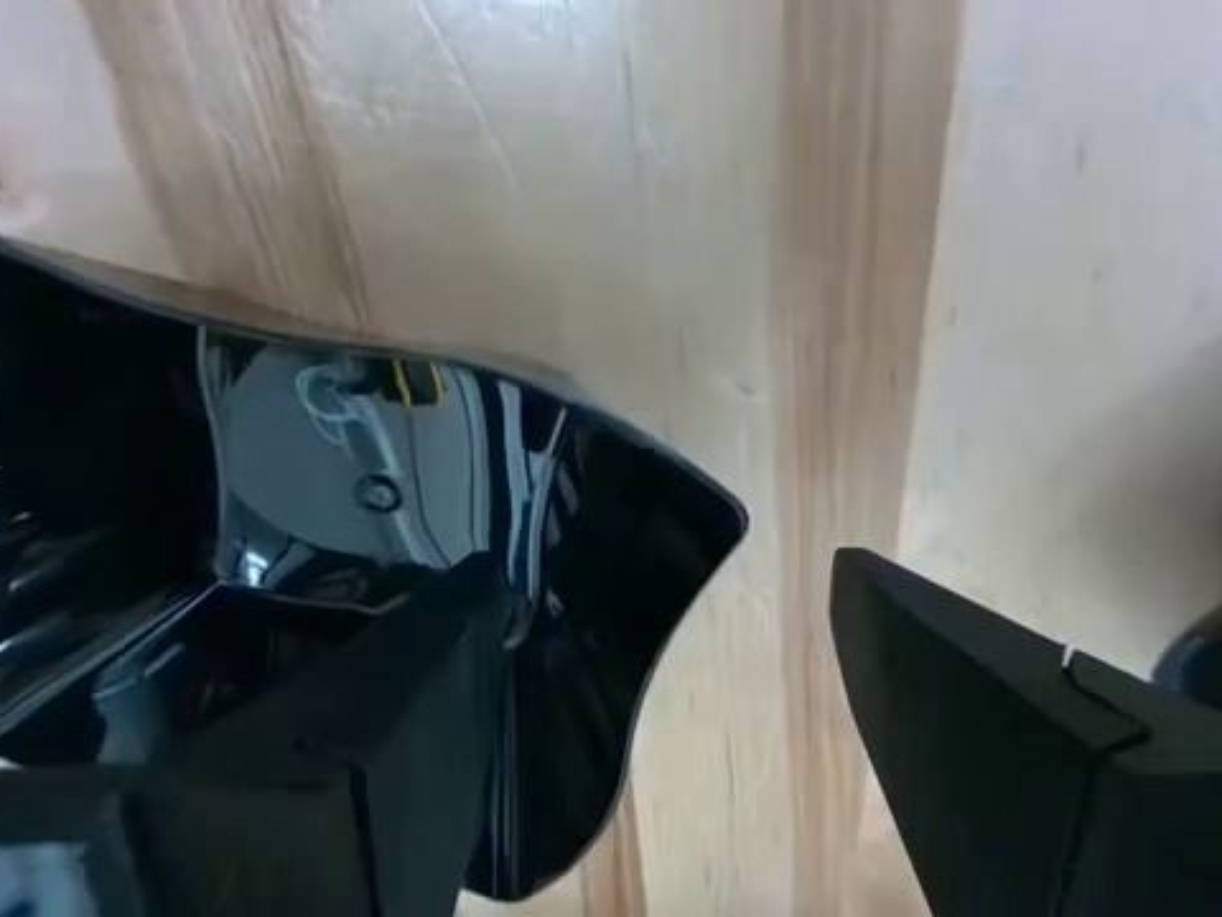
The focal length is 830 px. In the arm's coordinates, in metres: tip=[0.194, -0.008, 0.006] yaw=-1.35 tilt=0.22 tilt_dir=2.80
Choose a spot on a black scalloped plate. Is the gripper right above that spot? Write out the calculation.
Black scalloped plate: pixel (103, 510)
Where the gripper would land: (693, 517)
Gap right in the picture ≈ -0.082 m
Gap up in the picture ≈ 0.006 m
Picture right, in the arm's axes = (cos(yaw), sin(yaw)) = (cos(-1.35), sin(-1.35)) = (0.219, -0.976)
Picture up, in the arm's axes = (-sin(yaw), cos(yaw)) = (0.976, 0.219)
Move = gap right * picture right + gap up * picture up = -0.082 * (0.219, -0.976) + 0.006 * (0.976, 0.219) = (-0.012, 0.081) m
Target = tip + move = (0.194, -0.008) + (-0.012, 0.081) = (0.182, 0.073) m
Length of the move = sqrt((-0.012)^2 + 0.081^2) = 0.082 m
Lined up (within 0.02 m)? 0.082 >= 0.02, so no
